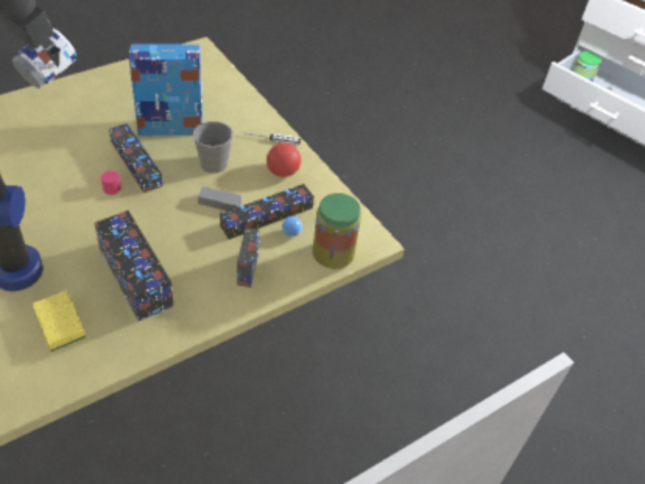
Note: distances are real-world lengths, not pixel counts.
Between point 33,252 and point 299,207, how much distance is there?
0.529 m

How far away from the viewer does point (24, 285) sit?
1.261m

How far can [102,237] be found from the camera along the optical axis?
1.276 metres

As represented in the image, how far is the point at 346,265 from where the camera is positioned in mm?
1371

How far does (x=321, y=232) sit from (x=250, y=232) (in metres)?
0.135

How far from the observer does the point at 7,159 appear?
4.893 feet

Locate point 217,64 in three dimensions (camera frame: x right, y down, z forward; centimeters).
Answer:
(-27.5, -46.4, 179.1)

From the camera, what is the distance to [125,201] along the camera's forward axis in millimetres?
1441

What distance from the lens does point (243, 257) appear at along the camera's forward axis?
1.281 metres

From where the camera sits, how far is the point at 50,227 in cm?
137.5

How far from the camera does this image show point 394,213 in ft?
8.042

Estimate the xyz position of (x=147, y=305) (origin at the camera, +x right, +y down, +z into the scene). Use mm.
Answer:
(-310, 113, 1234)

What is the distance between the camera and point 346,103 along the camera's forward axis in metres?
2.843

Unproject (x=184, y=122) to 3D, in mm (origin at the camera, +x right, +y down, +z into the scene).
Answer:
(-315, -272, 1564)
